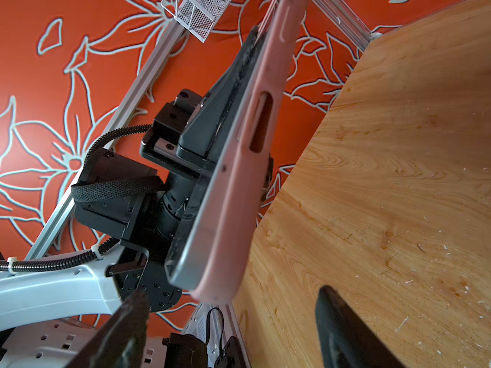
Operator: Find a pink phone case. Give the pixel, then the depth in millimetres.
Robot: [255, 160], 74 mm
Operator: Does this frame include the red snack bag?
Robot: No.
